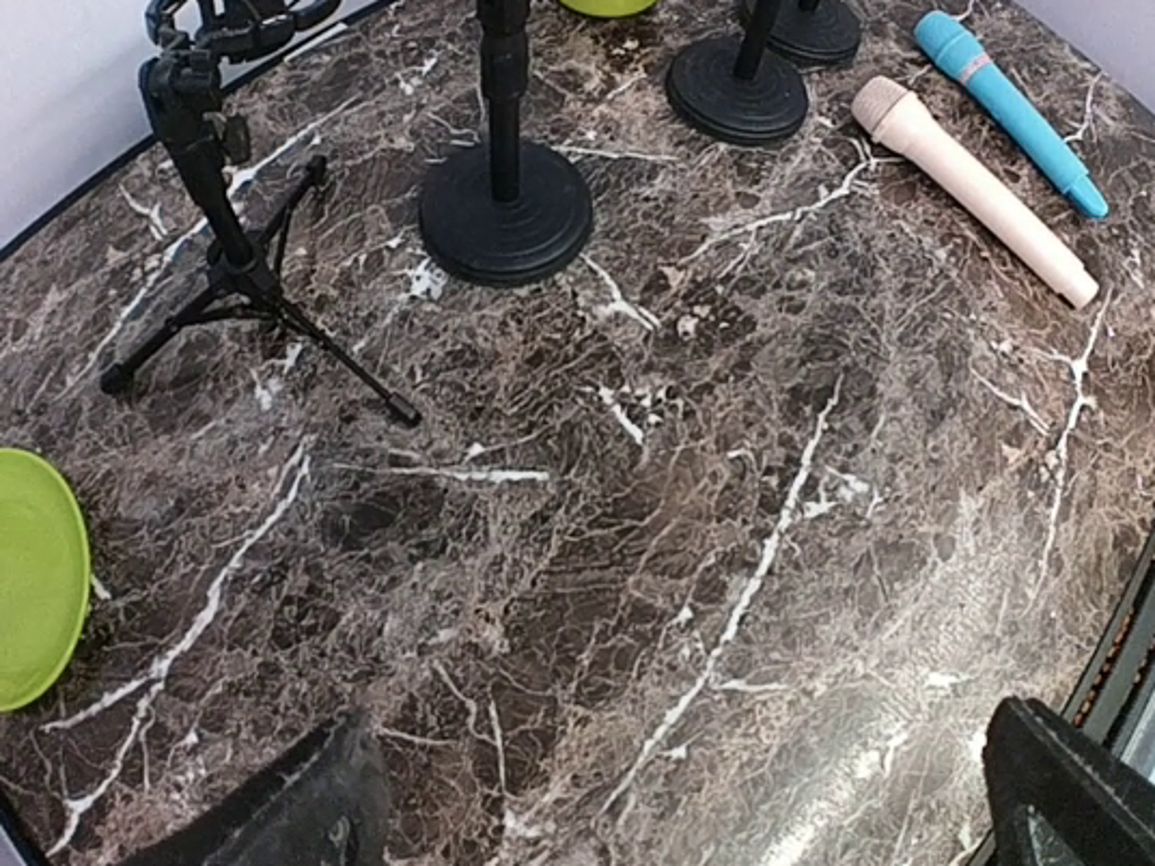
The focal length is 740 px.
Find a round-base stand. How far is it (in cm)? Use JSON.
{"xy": [485, 240], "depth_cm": 42.2}
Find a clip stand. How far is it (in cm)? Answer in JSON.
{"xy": [505, 203], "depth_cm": 43.2}
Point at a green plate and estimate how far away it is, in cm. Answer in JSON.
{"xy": [46, 552], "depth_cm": 29.9}
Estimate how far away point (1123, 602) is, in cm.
40.7
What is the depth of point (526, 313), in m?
0.425
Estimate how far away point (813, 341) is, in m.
0.451
